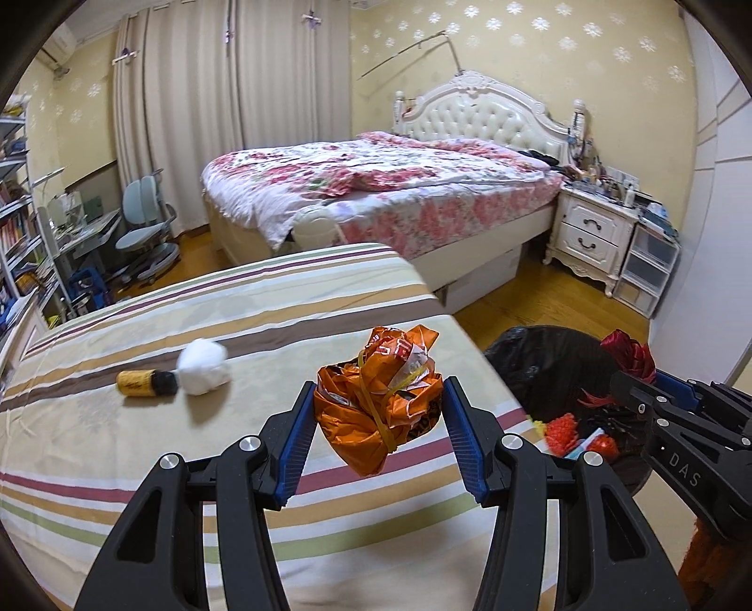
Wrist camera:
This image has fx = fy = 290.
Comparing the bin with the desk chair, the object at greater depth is the desk chair.
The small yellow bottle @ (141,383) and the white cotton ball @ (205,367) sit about 7.9 centimeters from each other.
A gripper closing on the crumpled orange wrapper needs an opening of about 4.9 centimeters.
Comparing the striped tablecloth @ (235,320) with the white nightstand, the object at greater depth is the white nightstand.
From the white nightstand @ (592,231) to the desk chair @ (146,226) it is 319.1 centimeters.
